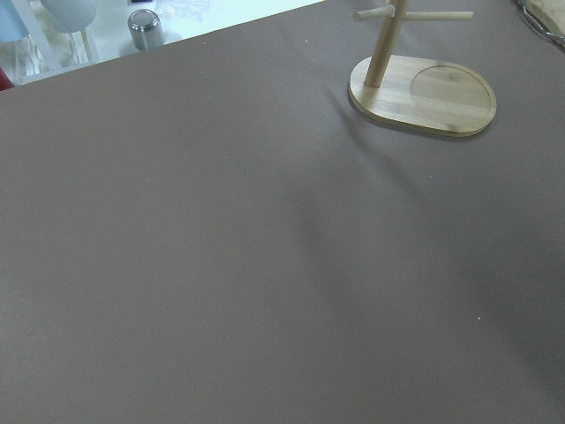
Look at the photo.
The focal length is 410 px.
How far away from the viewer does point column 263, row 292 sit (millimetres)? Approx. 468 millimetres
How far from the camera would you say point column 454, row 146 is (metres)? Approx. 0.576 metres
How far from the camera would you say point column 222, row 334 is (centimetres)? Approx. 44.5 centimetres
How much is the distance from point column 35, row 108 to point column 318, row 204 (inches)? Approx. 16.3 inches
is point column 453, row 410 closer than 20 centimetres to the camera No
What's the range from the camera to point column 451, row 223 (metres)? Approx. 0.520 metres
